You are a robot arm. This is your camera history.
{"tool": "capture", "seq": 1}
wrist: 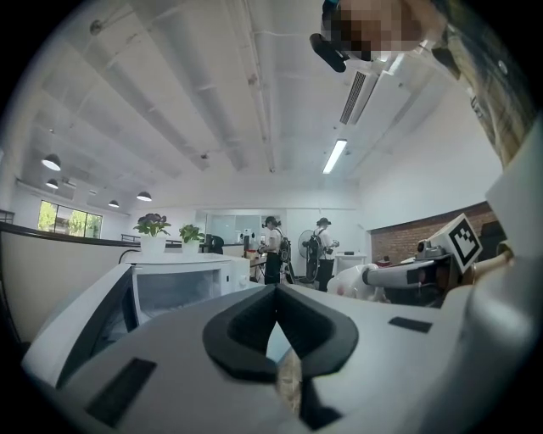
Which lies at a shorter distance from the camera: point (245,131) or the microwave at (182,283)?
the microwave at (182,283)
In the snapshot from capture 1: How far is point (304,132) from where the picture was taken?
8.5 ft
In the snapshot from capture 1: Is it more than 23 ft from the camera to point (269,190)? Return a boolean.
false
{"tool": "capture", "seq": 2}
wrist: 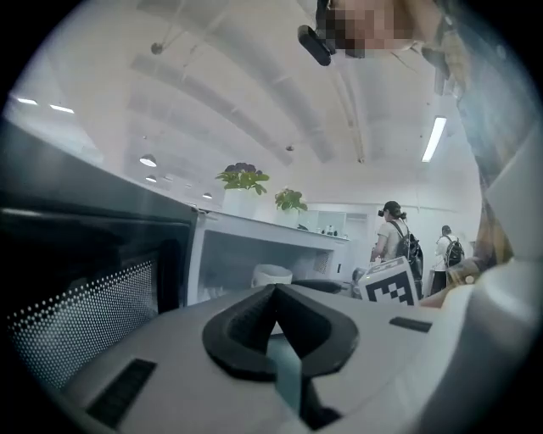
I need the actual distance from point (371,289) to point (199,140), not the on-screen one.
15.9 ft
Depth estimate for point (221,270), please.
1.3 ft
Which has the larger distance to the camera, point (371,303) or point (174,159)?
point (174,159)
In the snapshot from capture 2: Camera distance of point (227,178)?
1.0 ft
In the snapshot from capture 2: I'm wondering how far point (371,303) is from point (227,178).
1.1 ft
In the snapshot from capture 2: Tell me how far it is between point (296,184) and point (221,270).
14.1 ft
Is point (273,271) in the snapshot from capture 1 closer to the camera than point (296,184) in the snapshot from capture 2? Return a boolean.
true
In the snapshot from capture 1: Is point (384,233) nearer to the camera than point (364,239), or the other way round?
point (384,233)
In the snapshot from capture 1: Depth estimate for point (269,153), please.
10.2 ft
